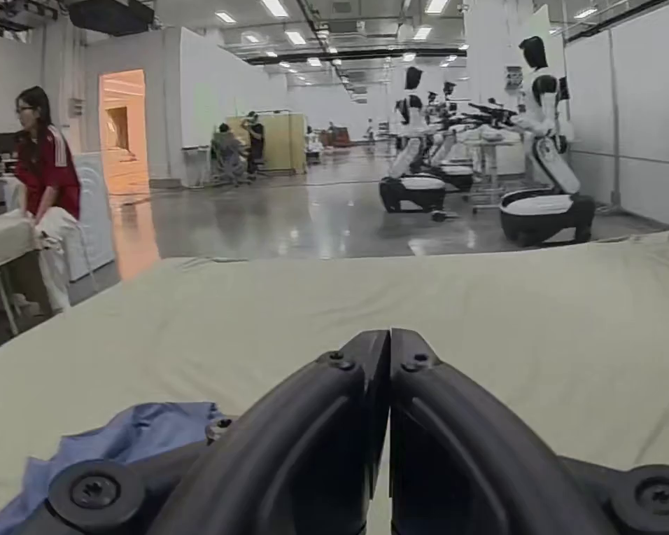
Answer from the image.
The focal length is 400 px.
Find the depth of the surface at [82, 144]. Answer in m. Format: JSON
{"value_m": 6.959}
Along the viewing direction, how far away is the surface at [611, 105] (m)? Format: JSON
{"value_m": 2.906}
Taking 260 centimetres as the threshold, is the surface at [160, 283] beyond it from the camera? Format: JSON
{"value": false}
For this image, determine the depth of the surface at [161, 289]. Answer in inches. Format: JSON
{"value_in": 42.8}
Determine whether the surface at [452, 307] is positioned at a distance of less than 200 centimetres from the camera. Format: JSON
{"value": true}
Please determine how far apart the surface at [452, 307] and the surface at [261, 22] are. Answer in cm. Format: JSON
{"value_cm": 865.1}
